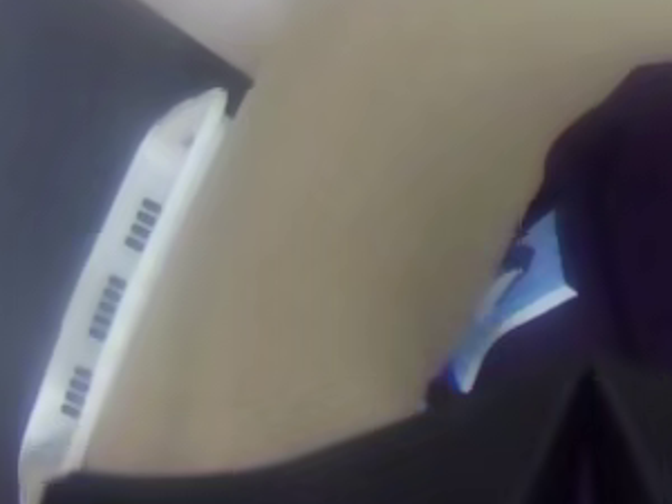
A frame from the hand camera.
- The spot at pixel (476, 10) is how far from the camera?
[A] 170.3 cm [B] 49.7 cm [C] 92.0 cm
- B
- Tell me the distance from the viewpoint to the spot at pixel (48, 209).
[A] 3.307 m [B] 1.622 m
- B
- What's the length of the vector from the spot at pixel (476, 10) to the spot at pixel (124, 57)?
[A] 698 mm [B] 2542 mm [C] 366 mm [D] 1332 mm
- D
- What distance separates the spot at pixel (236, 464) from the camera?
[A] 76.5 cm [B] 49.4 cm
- B
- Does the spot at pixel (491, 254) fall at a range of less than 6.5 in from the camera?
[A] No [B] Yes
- A
